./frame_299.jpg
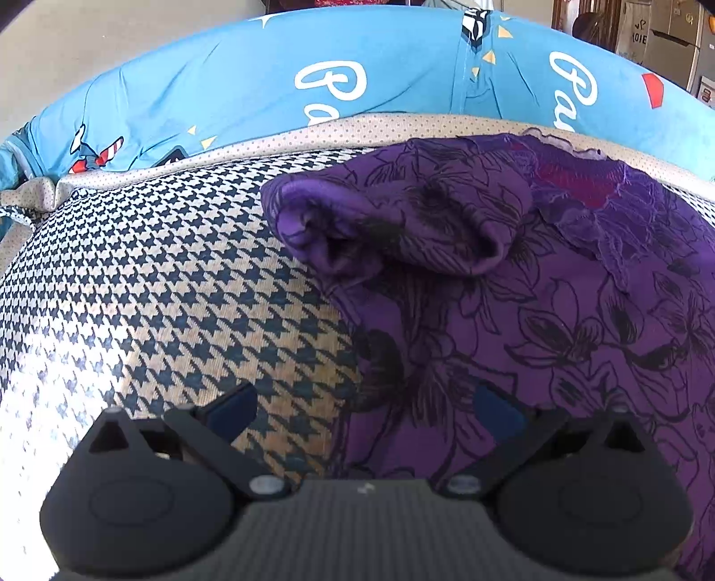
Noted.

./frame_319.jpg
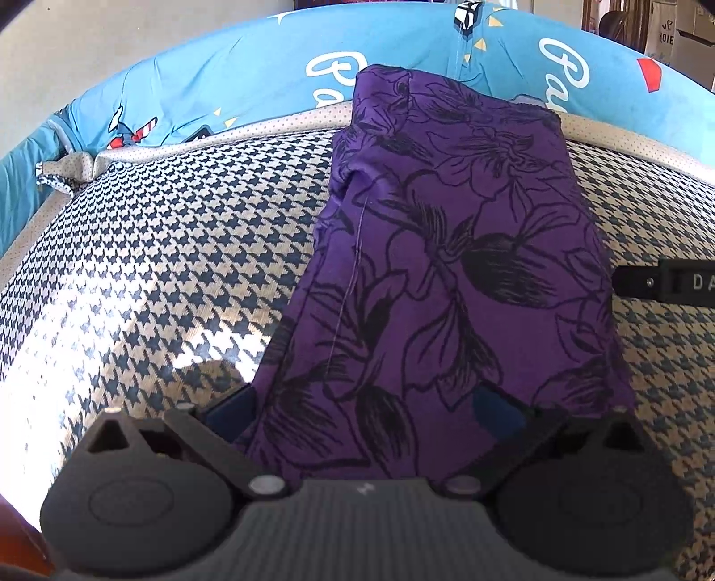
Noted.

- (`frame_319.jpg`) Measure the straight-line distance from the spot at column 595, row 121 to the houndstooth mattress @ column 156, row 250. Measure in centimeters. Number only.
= 58.3
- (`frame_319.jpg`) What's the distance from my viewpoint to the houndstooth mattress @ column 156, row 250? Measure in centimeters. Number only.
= 28.9
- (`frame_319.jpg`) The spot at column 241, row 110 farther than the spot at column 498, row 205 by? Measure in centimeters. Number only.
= 16.6
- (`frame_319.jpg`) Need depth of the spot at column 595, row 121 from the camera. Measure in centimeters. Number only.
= 33.4
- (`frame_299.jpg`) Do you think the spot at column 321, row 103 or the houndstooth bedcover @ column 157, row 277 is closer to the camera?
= houndstooth bedcover @ column 157, row 277
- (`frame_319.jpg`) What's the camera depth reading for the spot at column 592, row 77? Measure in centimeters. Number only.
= 30.8
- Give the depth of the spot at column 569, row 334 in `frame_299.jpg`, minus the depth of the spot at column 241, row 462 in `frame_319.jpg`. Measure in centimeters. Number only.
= 13.5
